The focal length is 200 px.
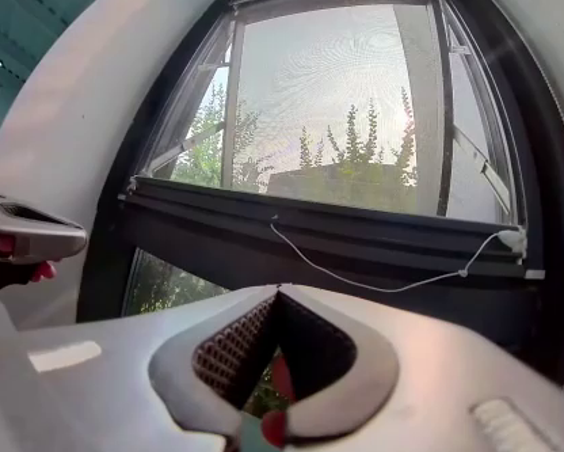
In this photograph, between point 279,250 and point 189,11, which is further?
point 189,11

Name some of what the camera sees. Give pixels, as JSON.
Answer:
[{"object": "thin cord", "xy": [388, 289]}]

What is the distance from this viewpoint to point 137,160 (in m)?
0.378

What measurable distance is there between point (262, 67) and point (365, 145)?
433 millimetres

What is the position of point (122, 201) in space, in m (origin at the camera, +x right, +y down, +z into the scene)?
(-0.337, -0.040, 0.372)

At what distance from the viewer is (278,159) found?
0.631 metres

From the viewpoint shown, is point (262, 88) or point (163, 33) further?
point (262, 88)

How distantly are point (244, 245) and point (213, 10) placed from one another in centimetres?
73.4

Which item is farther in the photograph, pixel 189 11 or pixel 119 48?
pixel 189 11

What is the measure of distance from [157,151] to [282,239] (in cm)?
39.2

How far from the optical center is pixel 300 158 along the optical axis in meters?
0.605

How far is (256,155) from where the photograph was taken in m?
0.653

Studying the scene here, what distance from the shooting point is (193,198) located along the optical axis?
0.304 m

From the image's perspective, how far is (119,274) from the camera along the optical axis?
1.386 feet

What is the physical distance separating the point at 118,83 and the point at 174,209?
1.051 ft

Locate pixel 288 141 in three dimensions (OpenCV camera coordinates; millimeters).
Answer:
(20, -259, 605)

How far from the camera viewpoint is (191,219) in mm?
298

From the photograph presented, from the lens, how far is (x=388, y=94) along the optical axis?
1.536 feet
